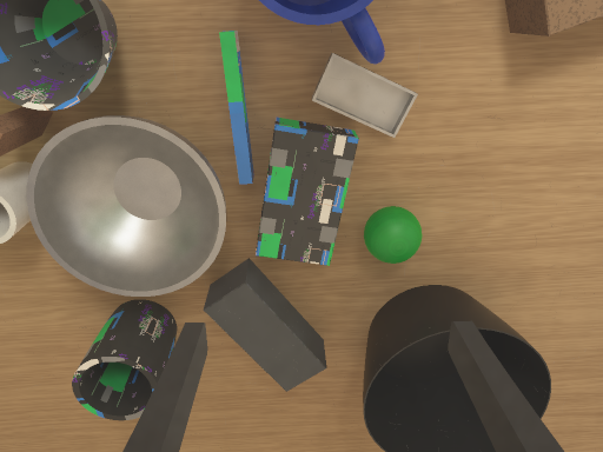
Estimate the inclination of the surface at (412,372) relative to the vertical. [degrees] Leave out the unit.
90
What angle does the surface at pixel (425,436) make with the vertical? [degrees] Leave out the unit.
11
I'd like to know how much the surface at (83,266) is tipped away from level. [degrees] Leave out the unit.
80
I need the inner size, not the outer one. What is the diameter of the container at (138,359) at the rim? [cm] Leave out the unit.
5.1
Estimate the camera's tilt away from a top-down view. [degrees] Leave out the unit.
25
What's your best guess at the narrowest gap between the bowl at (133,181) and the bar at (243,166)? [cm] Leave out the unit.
1.6
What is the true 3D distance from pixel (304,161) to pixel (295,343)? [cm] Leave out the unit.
14.5
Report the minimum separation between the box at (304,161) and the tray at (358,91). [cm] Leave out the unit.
0.8
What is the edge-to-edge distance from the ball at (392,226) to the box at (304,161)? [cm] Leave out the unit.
2.0
